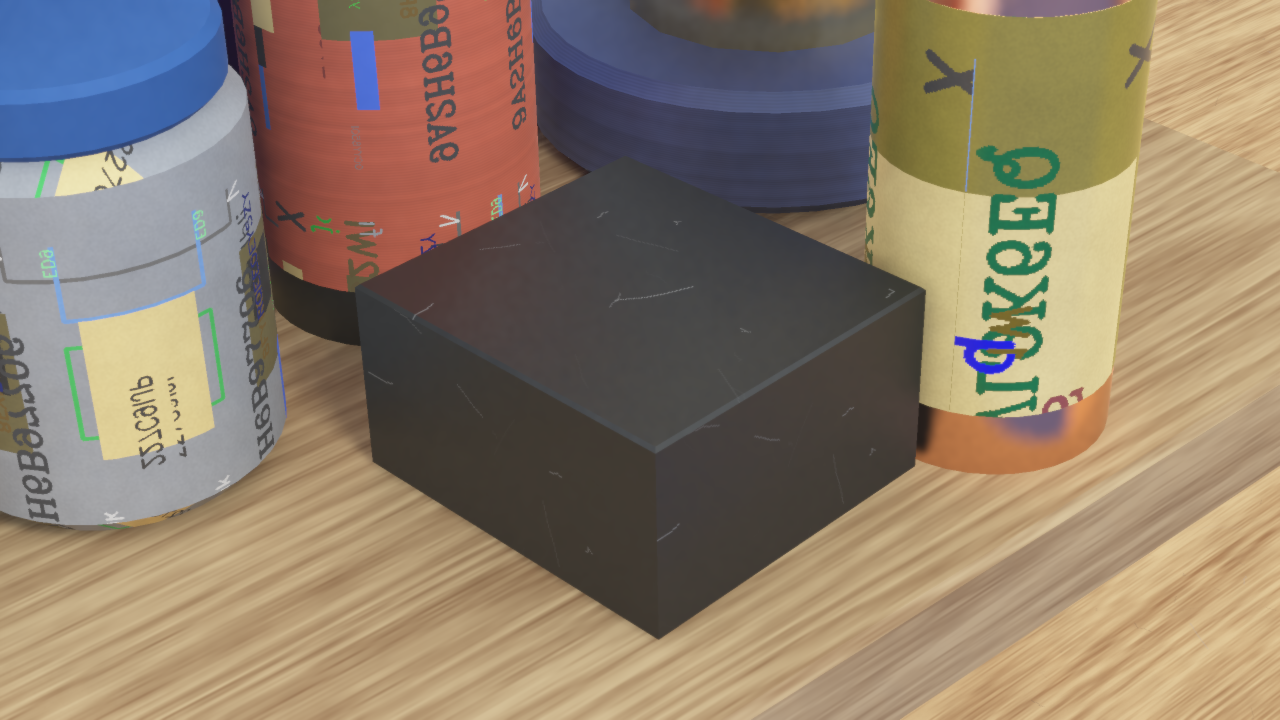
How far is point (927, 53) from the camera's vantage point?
427 millimetres

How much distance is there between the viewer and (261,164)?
511 mm

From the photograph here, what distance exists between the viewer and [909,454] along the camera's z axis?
470mm

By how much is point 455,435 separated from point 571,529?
0.114 ft

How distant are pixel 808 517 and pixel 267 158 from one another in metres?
0.155

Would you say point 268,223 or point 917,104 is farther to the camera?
point 268,223

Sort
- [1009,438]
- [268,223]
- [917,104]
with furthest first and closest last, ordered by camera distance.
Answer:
[268,223] → [1009,438] → [917,104]

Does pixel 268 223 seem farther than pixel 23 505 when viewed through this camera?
Yes

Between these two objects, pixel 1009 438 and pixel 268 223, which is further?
pixel 268 223

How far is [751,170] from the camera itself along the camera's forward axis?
560mm

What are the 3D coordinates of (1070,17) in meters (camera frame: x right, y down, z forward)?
(0.082, -0.065, 0.415)

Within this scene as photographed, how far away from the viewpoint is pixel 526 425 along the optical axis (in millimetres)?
430

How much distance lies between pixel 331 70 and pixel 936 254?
139 mm

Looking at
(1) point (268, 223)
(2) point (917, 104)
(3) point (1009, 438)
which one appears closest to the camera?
(2) point (917, 104)

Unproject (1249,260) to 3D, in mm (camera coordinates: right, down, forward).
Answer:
(152, -25, 547)

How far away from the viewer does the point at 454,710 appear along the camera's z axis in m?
0.412

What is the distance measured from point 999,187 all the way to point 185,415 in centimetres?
17.1

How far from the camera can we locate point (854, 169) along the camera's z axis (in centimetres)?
56.3

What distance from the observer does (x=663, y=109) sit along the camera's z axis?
55.8cm

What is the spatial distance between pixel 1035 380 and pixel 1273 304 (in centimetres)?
10.0

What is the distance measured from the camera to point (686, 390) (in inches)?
16.48

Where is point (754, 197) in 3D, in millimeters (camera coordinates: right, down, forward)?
(30, -42, 565)

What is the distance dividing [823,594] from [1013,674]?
103.9 cm
